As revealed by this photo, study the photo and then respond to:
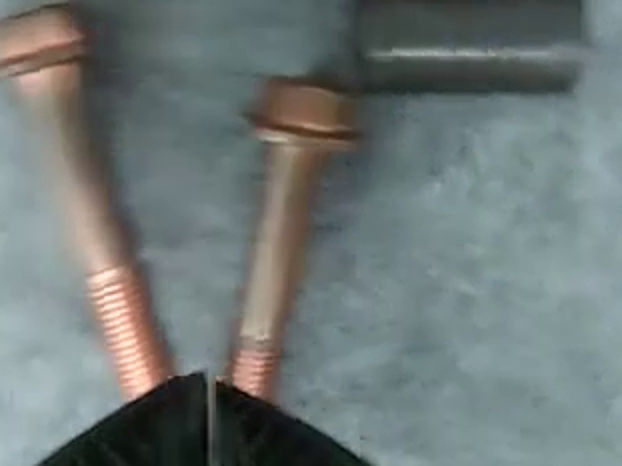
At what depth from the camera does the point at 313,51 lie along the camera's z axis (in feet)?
0.526

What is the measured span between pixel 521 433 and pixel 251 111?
0.079 m

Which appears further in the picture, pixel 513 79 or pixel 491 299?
pixel 491 299

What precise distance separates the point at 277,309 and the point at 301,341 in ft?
0.045

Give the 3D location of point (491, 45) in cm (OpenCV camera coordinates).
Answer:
(2.8, -3.0, 14.5)

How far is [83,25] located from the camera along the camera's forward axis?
0.161 m

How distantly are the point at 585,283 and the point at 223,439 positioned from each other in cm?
8.0

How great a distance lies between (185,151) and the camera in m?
0.164

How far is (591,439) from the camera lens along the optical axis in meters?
0.173

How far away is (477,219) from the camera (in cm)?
16.5

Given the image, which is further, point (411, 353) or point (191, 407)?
point (411, 353)

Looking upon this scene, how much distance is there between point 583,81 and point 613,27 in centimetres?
1.0

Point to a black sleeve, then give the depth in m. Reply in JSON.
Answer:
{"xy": [465, 39], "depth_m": 0.145}

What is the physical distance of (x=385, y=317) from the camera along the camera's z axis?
0.555ft

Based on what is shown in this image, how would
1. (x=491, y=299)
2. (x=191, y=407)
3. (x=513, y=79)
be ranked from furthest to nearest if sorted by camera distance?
(x=491, y=299) > (x=513, y=79) > (x=191, y=407)

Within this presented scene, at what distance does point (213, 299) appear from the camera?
0.556 ft

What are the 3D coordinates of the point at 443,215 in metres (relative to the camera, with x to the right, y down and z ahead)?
(0.024, -0.003, 0.165)

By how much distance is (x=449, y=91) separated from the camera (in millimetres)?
150
